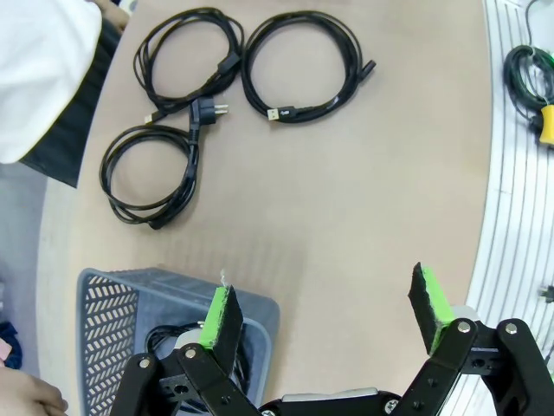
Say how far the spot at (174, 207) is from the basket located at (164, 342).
0.194m
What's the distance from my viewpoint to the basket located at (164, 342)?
0.403m
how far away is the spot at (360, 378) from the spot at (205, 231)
0.284m
